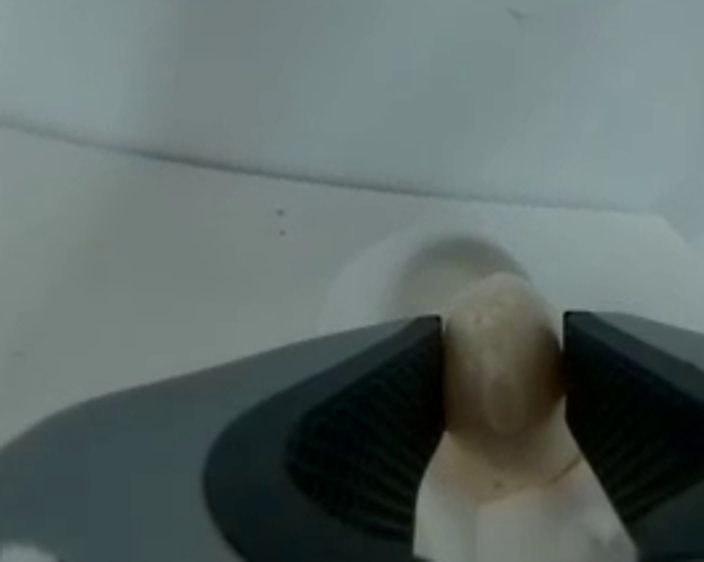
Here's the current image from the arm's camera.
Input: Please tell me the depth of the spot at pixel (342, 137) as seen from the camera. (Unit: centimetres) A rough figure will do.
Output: about 29 cm
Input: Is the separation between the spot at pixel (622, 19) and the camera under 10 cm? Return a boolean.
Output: false
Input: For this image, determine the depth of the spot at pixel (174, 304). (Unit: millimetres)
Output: about 241 mm
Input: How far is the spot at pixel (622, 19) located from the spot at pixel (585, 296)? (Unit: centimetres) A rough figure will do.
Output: about 22 cm
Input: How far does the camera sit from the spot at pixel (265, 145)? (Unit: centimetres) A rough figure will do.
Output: about 30 cm
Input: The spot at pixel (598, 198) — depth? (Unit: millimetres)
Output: about 317 mm
